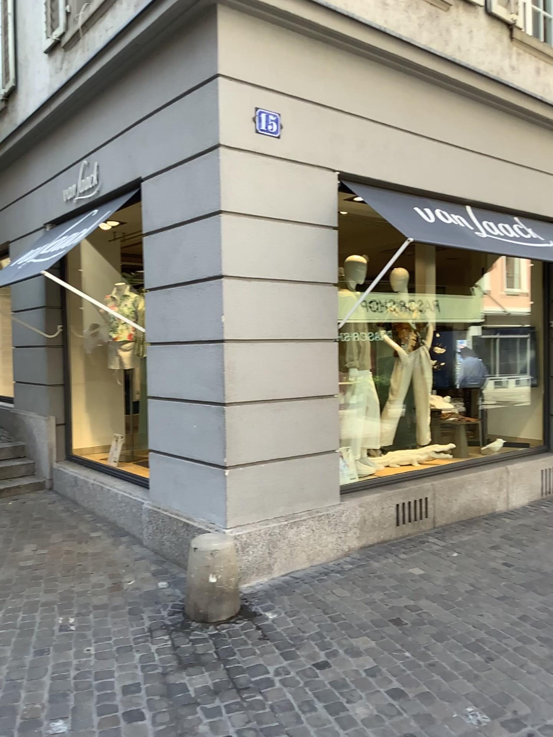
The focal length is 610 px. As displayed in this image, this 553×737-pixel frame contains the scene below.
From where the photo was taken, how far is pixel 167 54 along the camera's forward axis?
168 inches

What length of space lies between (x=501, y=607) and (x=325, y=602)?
1050 millimetres

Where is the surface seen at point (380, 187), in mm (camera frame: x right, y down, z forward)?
(768, -1343, 4602)

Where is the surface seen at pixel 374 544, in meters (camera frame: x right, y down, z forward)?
(0.74, 1.36, 4.69)

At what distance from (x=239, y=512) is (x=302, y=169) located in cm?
236

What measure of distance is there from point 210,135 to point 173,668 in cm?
306

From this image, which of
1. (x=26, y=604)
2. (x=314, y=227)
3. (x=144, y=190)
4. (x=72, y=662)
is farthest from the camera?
(x=144, y=190)

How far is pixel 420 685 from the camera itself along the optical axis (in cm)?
286

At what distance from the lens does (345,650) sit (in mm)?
3152

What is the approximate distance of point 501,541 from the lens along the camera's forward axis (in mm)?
4828

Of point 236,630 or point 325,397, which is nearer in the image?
point 236,630

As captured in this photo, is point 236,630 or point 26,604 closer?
point 236,630

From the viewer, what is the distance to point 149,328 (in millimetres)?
4617

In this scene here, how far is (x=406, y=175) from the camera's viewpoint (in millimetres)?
4711

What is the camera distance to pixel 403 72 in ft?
15.6

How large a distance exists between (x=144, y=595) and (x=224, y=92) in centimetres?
319

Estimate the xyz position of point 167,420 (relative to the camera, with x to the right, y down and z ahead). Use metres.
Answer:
(-0.80, 0.39, 4.45)

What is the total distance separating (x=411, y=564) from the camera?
4.30m

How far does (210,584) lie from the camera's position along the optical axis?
3498mm

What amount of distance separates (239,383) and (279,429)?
456 millimetres

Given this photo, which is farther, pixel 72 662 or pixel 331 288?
pixel 331 288

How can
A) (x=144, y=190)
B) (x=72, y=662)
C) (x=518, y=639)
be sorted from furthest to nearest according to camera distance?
1. (x=144, y=190)
2. (x=518, y=639)
3. (x=72, y=662)

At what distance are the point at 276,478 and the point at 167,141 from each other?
2.46 metres
